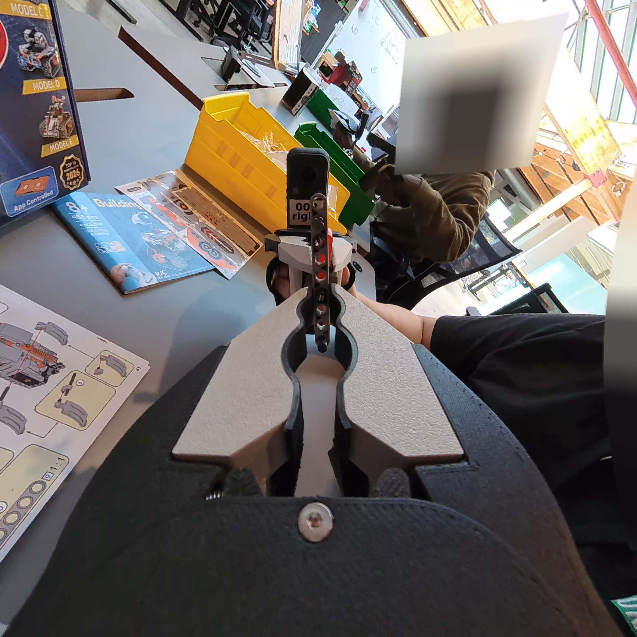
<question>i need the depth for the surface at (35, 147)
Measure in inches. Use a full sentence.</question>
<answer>Measured from the camera, the surface at (35, 147) is 9.2 inches away.</answer>
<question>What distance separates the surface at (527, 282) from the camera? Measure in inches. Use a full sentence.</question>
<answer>The depth of the surface at (527, 282) is 186.5 inches.</answer>
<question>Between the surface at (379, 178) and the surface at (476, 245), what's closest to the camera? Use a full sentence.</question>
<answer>Looking at the surface at (379, 178) and the surface at (476, 245), what sits nearer the lens is the surface at (379, 178).</answer>
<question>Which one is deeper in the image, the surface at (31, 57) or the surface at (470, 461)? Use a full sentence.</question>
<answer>In this photo, of the surface at (470, 461) and the surface at (31, 57), the more distant one is the surface at (31, 57).</answer>
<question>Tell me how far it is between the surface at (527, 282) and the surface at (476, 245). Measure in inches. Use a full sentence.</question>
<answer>The surface at (527, 282) and the surface at (476, 245) are 171.2 inches apart.</answer>
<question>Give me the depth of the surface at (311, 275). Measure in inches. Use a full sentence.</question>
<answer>The z-distance from the camera to the surface at (311, 275) is 10.2 inches.</answer>
